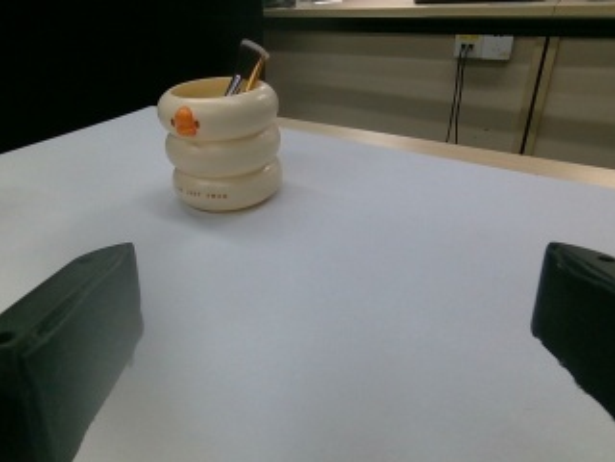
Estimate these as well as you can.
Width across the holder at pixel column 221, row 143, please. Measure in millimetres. About 96 millimetres across.
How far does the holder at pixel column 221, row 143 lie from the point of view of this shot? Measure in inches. Depth: 13.2 inches.
